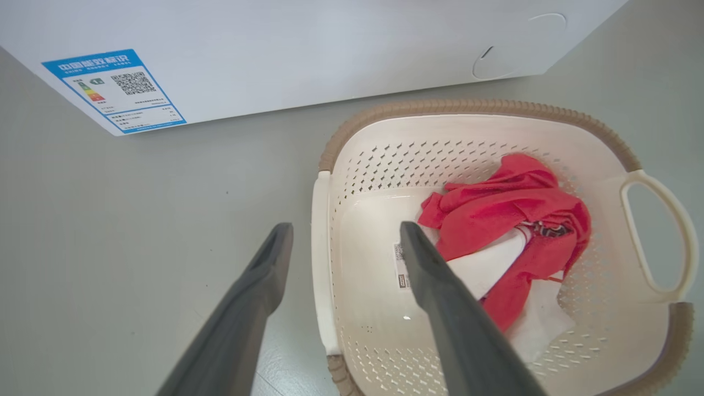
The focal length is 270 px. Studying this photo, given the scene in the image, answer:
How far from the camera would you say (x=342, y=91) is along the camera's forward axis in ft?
1.06

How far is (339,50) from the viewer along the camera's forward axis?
0.834 feet

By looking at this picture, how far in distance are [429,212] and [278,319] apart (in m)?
0.21

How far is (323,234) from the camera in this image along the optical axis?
0.554ft

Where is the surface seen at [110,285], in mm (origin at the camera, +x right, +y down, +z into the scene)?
(-259, 104, 277)

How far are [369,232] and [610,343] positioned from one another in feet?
0.82

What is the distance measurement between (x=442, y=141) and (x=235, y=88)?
0.21 meters

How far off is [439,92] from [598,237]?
0.26 meters

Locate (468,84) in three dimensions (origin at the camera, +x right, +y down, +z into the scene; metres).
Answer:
(0.179, -0.158, 0.400)

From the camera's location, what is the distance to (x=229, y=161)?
1.078 feet

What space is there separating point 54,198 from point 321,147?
0.32 m

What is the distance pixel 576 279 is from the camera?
0.28 m

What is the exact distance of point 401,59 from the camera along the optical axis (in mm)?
290

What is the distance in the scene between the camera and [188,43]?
0.678 feet

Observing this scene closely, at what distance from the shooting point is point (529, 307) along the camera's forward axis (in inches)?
10.09

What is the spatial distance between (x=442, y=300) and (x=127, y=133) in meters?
0.37

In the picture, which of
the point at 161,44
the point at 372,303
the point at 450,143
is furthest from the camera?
the point at 372,303

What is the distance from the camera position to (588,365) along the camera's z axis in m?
0.22

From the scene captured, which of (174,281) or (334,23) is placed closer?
(334,23)

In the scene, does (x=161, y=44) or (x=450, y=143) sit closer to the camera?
(x=161, y=44)

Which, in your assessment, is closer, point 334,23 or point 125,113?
point 334,23

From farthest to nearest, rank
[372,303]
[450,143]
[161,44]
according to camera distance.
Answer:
[372,303] → [450,143] → [161,44]

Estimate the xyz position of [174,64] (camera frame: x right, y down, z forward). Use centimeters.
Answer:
(-15.1, -10.7, 22.3)
